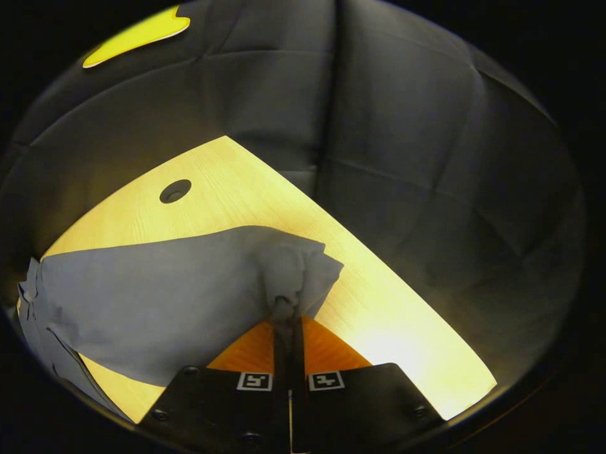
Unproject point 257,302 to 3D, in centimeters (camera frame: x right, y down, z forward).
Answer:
(-3.5, 6.8, 14.7)

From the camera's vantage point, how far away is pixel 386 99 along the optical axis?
280mm

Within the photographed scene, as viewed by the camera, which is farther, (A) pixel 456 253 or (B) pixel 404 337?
(A) pixel 456 253

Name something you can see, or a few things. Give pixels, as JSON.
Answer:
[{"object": "table", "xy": [235, 183]}]

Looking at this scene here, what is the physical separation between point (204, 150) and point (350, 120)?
0.940ft

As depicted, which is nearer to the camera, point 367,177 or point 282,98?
point 282,98

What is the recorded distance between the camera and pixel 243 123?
1.109ft

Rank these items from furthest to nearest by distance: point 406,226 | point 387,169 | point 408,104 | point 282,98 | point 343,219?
point 343,219, point 406,226, point 387,169, point 282,98, point 408,104

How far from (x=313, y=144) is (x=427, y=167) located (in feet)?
0.834

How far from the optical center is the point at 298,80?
0.290 metres

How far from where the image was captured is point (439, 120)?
0.260 meters

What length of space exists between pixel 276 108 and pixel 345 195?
10.86 inches

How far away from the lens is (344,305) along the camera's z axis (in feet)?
0.511

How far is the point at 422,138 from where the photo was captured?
302 millimetres

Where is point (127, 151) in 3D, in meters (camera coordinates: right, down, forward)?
(-0.286, -0.147, 0.219)

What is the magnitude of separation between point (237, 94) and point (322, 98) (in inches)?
6.66

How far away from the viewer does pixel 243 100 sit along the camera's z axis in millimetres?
290

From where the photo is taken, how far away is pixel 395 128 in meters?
0.316
